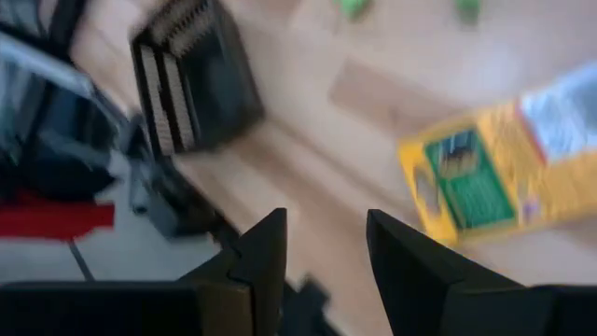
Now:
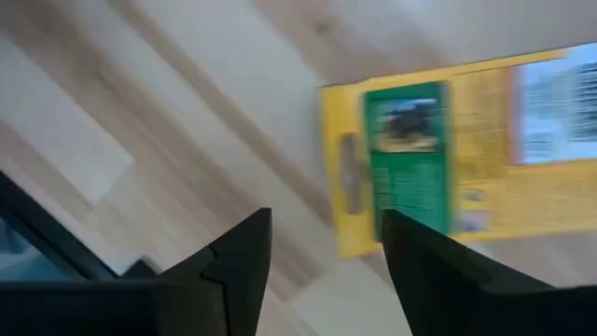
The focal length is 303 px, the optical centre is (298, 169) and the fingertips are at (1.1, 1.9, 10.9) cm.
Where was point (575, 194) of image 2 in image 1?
out of view
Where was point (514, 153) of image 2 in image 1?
[542, 157]
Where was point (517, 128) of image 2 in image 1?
[537, 140]
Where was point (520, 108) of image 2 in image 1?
[533, 128]
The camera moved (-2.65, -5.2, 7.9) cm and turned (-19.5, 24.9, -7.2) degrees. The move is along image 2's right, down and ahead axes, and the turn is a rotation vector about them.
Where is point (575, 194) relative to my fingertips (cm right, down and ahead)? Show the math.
Match in image 1: out of view, so can't triangulate
Depth ~ 11.5 cm
Right of the camera = (x - centre x) * depth / focal length = (575 - 298) * 11.5 / 303 = 10.5 cm
Down from the camera = (y - centre y) * depth / focal length = (194 - 169) * 11.5 / 303 = 0.9 cm
From the fingertips = (right, down, depth) - fingertips = (10.5, 0.9, 11.5) - (1.1, 1.9, 10.9) = (9.4, -1.0, 0.6) cm
Between the fingers? no
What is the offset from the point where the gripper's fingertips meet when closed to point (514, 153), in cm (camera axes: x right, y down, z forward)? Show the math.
Match in image 1: (542, 157)
Lens distortion: small
Corrected for the turn = (542, 157) rotated by (19.5, -24.9, 7.2) degrees = (385, 80)
Shift in x = 385 - 514 = -129 px
Pixels from centre = 385 - 298 = 87 px
Depth = (focal length * move right - pixels from centre * move ahead) / shift = (303 * (-2.65) - 87 * 7.9) / (-129) = (-802.95 - 687.3) / (-129) = -1490.25 / (-129) = 11.6 cm
Right of the camera = (x - centre x) * depth / focal length = (514 - 298) * 11.6 / 303 = 8.3 cm
Down from the camera = (y - centre y) * depth / focal length = (153 - 169) * 11.6 / 303 = -0.6 cm
From the fingertips = (right, down, depth) - fingertips = (8.3, -0.6, 11.6) - (1.1, 1.9, 10.9) = (7.2, -2.5, 0.7) cm
Between the fingers? no
